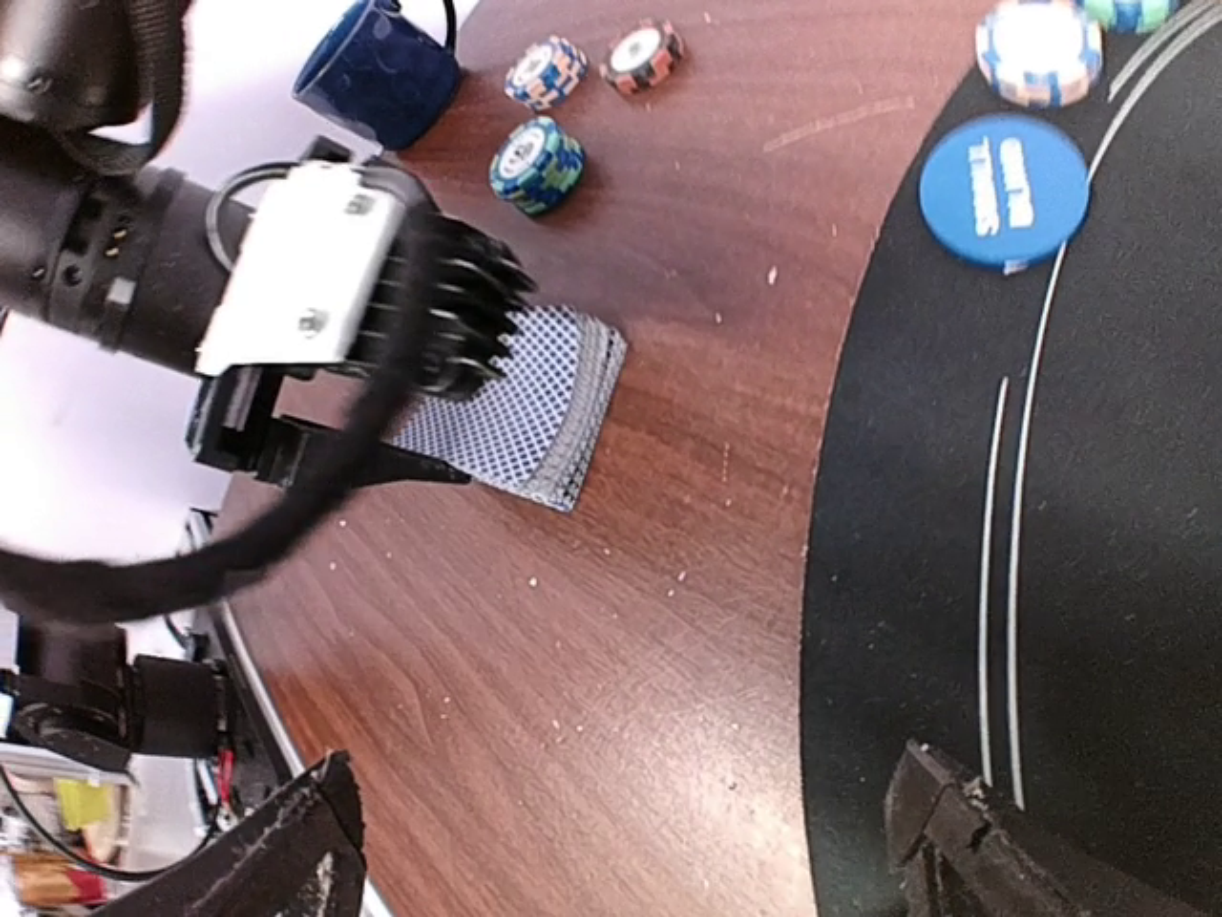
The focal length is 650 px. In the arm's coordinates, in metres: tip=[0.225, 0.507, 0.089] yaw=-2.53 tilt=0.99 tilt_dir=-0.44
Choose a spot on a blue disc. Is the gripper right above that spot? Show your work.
Blue disc: pixel (1003, 180)
Where the gripper would land: (804, 758)
Gap right in the picture ≈ 0.083 m
Gap up in the picture ≈ 0.136 m
Picture right, in the arm's axes = (cos(yaw), sin(yaw)) = (cos(-2.53), sin(-2.53)) = (-0.819, -0.574)
Picture up, in the arm's axes = (-sin(yaw), cos(yaw)) = (0.574, -0.819)
Move = gap right · picture right + gap up · picture up = 0.083 · (-0.819, -0.574) + 0.136 · (0.574, -0.819) = (0.010, -0.159) m
Goal = tip + move = (0.225, 0.507) + (0.010, -0.159) = (0.235, 0.348) m
Length of the move = √(0.010² + (-0.159)²) = 0.159 m
Lined up (within 0.02 m)? 0.159 ≥ 0.02, so no
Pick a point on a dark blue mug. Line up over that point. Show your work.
Dark blue mug: pixel (375, 77)
Where the gripper would land: (804, 758)
Gap right in the picture ≈ -0.187 m
Gap up in the picture ≈ 0.363 m
Picture right, in the arm's axes = (cos(yaw), sin(yaw)) = (cos(-2.53), sin(-2.53)) = (-0.819, -0.574)
Picture up, in the arm's axes = (-sin(yaw), cos(yaw)) = (0.574, -0.819)
Move = gap right · picture right + gap up · picture up = -0.187 · (-0.819, -0.574) + 0.363 · (0.574, -0.819) = (0.362, -0.190) m
Goal = tip + move = (0.225, 0.507) + (0.362, -0.190) = (0.587, 0.317) m
Length of the move = √(0.362² + (-0.190)²) = 0.409 m
Lined up before the move (within 0.02 m)? 0.409 ≥ 0.02, so no
